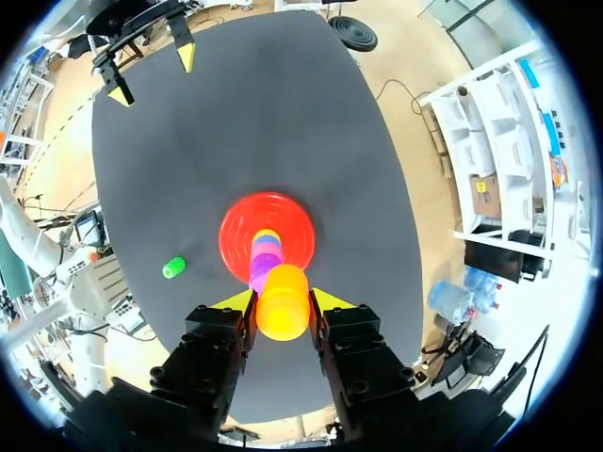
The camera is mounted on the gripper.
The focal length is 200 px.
What is the Euclidean distance between the surface at column 237, row 120 and the surface at column 407, row 250?
A) 444 mm B) 878 mm C) 225 mm D) 114 mm
A
Judge whether the surface at column 407, row 250 lies more than 200 mm away from the camera.
A) Yes B) No
A
Distance of the surface at column 285, row 172 from the lens?
A) 656 mm B) 1227 mm C) 350 mm D) 2297 mm
C
I'd like the distance from the camera to the surface at column 228, row 67.
A) 162 mm B) 619 mm C) 317 mm
C
Judging from the image, how far is the surface at column 285, row 172 from the surface at column 448, row 150?
A) 10710 mm B) 1348 mm C) 5368 mm D) 2690 mm
B
please estimate depth for the surface at column 458, row 270
A) 1252 mm B) 637 mm
A
How far back from the lens is the surface at column 237, row 120?
A) 1100 mm B) 333 mm C) 1998 mm D) 606 mm
B
What is the Euclidean distance between the surface at column 228, row 67 and the surface at column 458, row 270?
A) 4332 mm B) 9281 mm C) 2022 mm
C
